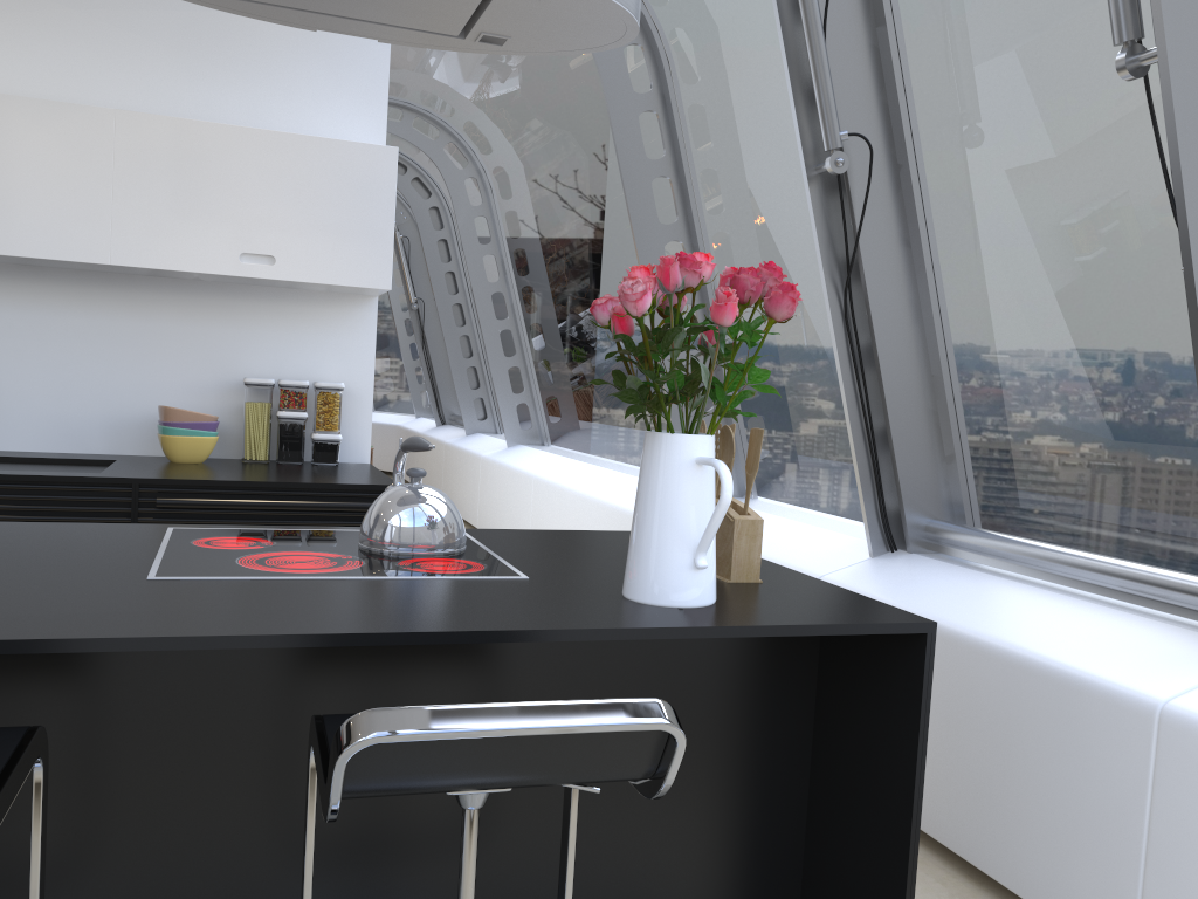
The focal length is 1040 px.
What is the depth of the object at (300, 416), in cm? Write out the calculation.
Edge pixels: (245, 421), (341, 421)
True size: about 36.3 cm
Apparent size = 341 - 245 = 96 px
Distance = focal length * true size / apparent size = 1040 * 36.3 / 96 = 393.2 cm
